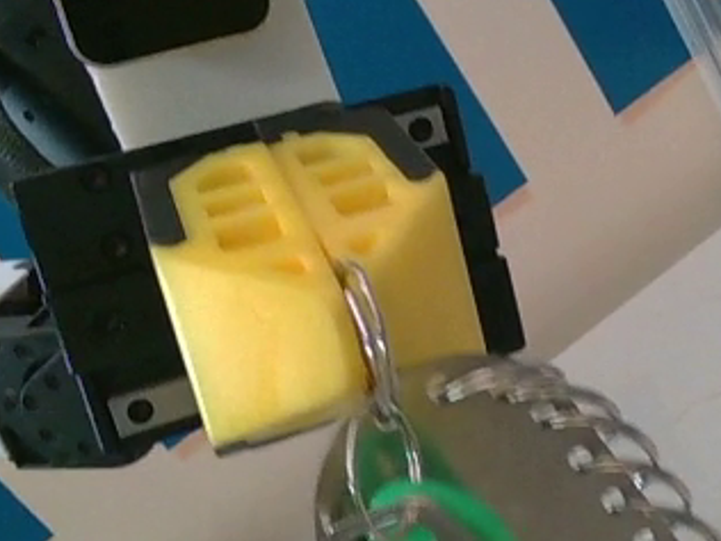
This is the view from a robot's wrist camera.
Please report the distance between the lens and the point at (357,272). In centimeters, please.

13.0 centimeters

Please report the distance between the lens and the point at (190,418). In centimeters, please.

20.8 centimeters

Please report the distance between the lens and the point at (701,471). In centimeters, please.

58.4 centimeters

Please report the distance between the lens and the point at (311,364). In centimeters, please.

13.0 centimeters

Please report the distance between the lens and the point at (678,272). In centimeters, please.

80.9 centimeters

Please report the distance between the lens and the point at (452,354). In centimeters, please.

14.1 centimeters

